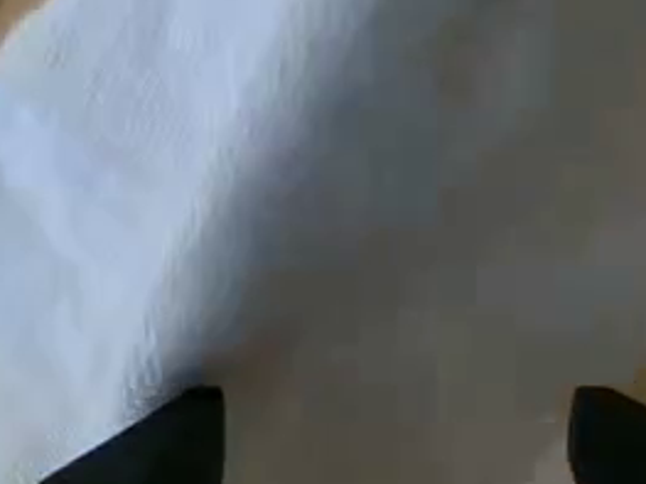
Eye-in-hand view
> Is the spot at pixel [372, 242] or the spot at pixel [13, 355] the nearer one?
spot at pixel [372, 242]
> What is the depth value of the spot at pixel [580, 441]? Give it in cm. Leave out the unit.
10.2
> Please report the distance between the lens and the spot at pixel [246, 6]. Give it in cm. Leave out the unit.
10.6
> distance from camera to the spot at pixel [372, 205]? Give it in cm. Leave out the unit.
11.7
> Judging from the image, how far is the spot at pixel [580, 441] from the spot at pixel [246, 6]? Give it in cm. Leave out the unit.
7.2
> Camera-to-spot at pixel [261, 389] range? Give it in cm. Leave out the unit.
11.9
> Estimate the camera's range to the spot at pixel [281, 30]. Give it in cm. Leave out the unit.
10.0
